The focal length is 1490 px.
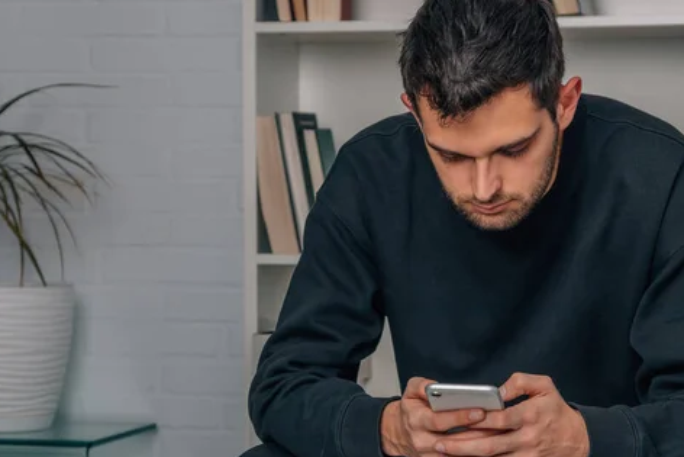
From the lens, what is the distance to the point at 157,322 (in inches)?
124

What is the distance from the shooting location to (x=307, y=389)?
1731mm

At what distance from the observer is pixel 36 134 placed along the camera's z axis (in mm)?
3144

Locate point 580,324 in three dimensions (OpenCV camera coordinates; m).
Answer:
(0.29, 0.12, 1.81)

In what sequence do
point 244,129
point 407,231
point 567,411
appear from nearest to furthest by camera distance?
point 567,411 → point 407,231 → point 244,129

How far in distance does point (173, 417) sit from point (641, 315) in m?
1.60

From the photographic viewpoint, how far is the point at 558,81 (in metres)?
1.70

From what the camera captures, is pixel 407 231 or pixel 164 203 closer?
pixel 407 231

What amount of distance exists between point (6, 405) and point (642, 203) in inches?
61.6

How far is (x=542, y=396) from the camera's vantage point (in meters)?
1.53

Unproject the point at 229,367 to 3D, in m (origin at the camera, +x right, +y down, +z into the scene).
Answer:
(-0.23, 0.29, 3.11)

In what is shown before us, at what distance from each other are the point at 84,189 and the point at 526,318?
153 centimetres

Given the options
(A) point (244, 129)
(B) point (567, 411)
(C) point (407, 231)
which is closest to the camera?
(B) point (567, 411)

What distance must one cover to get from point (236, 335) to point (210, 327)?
58 mm

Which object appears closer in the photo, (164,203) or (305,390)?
(305,390)

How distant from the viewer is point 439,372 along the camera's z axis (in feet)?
6.12

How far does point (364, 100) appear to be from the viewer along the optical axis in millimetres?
3035

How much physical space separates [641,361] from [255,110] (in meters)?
1.17

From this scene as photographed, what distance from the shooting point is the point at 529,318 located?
6.02ft

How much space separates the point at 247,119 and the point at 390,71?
1.26ft

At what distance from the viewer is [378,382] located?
3.01 m

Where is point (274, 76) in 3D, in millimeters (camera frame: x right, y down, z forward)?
(-131, -295, 2897)

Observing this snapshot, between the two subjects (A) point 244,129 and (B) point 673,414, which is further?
(A) point 244,129
